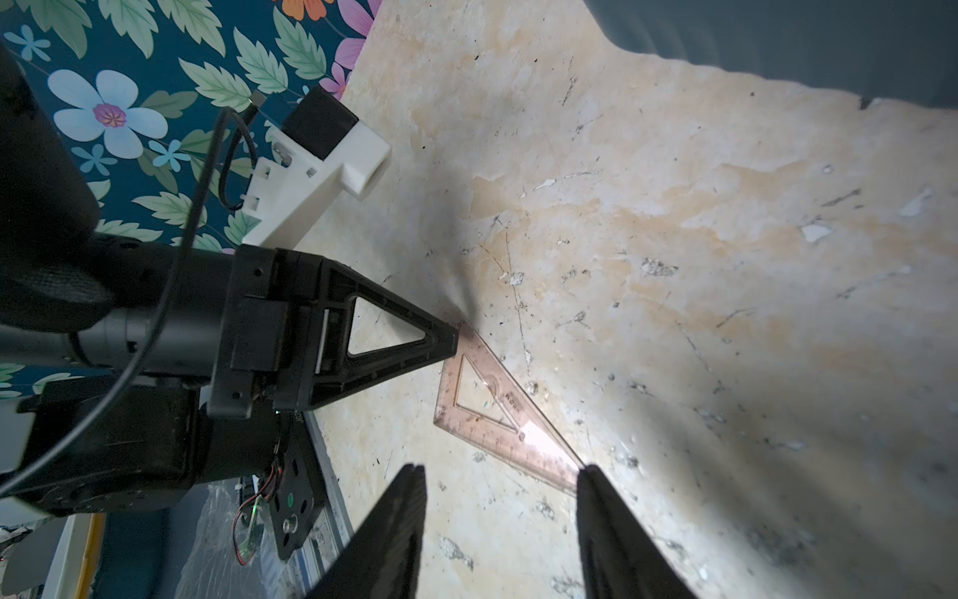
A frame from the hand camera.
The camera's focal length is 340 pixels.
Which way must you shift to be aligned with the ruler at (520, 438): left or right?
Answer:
right
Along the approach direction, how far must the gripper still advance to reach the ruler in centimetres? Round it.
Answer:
roughly 6 centimeters
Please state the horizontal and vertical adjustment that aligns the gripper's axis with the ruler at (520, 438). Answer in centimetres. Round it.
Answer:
right 1 centimeter, then down 5 centimeters
